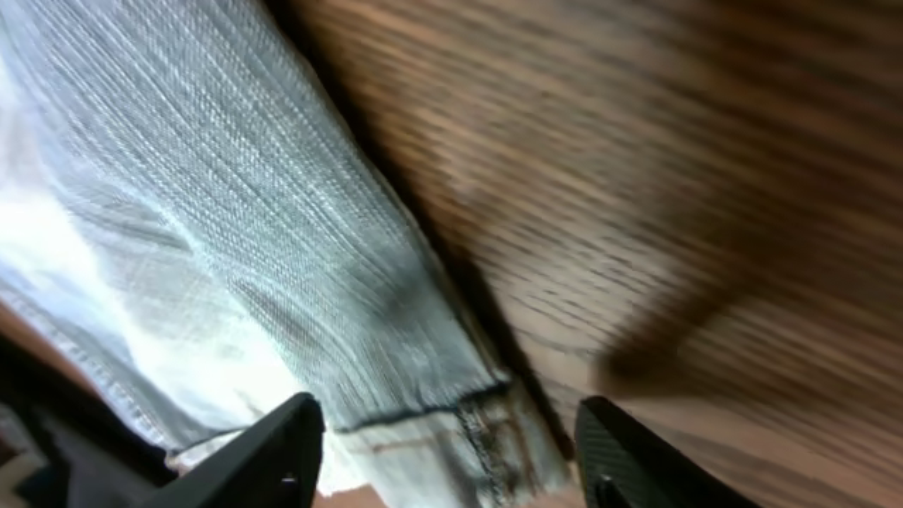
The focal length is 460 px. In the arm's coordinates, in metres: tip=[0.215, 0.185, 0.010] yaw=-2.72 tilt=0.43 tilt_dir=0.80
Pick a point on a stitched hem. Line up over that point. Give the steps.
Stitched hem: pixel (422, 402)
Where the gripper would land: (469, 375)
Error right in the image ≈ -0.011 m
Error up in the image ≈ -0.013 m
Image right, in the arm's axes = (cos(yaw), sin(yaw)) = (cos(-2.72), sin(-2.72)) = (-0.912, -0.409)
Image up, in the arm's axes = (-sin(yaw), cos(yaw)) = (0.409, -0.912)
Move = error right × image right + error up × image up = -0.011 × (-0.912, -0.409) + (-0.013) × (0.409, -0.912) = (0.005, 0.016) m
Goal = tip + move = (0.215, 0.185) + (0.005, 0.016) = (0.220, 0.201) m
Distance to move = √(0.005² + 0.016²) = 0.017 m
Lined up to begin with (within 0.02 m)? 0.017 < 0.02, so yes
